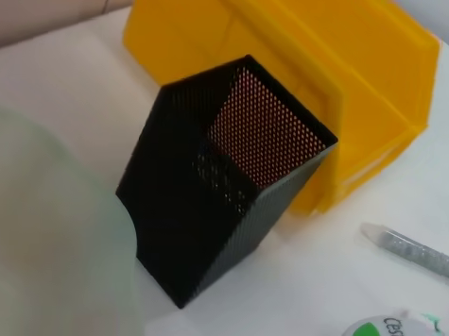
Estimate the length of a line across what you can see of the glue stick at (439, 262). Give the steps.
Actual size ~ 1.7 cm
Opposite edges: (434, 273), (444, 253)
Size in the image = sqrt((444 - 434)**2 + (273 - 253)**2) = 22 px
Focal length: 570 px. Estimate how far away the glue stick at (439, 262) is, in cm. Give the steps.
Depth = focal length * actual size / size in the image = 570 * 1.7 / 22 = 44.0 cm
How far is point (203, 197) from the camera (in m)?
0.282
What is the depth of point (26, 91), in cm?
38.6
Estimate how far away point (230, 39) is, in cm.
37.7
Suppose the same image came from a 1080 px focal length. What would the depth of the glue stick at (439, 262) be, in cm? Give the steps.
Depth = focal length * actual size / size in the image = 1080 * 1.7 / 22 = 83.5 cm
